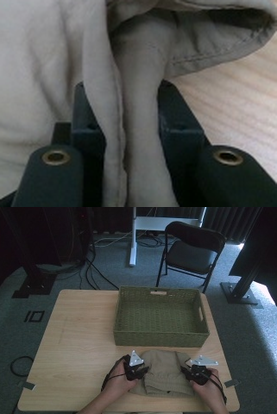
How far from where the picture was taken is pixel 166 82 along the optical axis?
0.315ft

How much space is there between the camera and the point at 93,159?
0.076 m

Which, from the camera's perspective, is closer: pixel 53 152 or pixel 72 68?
pixel 53 152

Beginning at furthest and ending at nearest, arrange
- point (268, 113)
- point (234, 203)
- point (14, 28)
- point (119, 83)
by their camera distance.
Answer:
point (268, 113) > point (14, 28) > point (119, 83) > point (234, 203)

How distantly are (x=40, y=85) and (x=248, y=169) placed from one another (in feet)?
0.199

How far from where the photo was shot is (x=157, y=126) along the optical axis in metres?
0.081

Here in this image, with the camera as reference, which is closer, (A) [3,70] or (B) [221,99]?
(A) [3,70]

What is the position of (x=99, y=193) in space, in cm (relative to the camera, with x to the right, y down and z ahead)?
(-0.9, 2.0, 7.7)

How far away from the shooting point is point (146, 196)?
0.074 meters

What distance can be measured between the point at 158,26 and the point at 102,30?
0.021 m

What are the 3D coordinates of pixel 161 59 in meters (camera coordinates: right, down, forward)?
(0.006, -0.012, 0.092)

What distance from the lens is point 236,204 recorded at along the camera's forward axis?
2.42 inches

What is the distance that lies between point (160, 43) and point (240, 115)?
52 mm

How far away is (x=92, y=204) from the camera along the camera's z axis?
7.7 cm

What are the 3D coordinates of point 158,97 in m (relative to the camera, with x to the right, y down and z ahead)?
(0.005, -0.001, 0.088)

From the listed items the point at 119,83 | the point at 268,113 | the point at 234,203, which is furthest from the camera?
the point at 268,113

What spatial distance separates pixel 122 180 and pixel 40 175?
2.0 centimetres

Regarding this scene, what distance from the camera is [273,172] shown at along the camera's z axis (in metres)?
0.121

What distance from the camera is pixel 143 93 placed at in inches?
3.29

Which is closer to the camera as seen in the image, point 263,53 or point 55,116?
point 55,116

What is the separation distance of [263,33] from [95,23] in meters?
0.050

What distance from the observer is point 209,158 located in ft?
0.241
